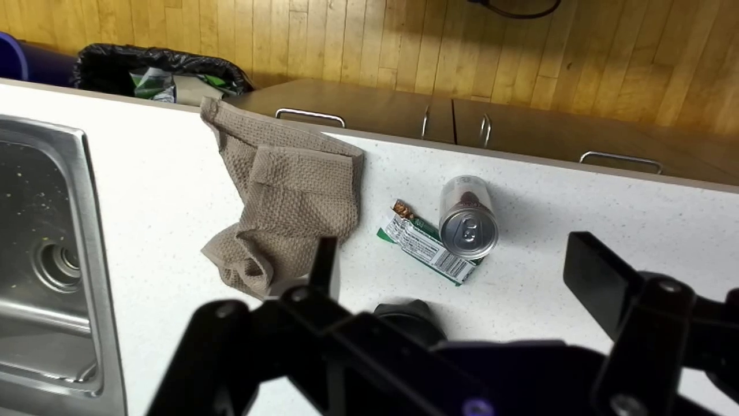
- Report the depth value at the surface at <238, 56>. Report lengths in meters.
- Measured from the camera, the surface at <238, 56> is 1.437 m away.
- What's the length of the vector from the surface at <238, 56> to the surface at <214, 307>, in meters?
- In the real scene, the surface at <238, 56> and the surface at <214, 307> are separated by 1.494 m, point to point.
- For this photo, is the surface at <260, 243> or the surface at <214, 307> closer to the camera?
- When the surface at <260, 243> and the surface at <214, 307> are compared by distance to the camera, the closer is the surface at <214, 307>.
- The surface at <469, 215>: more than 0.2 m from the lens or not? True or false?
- True
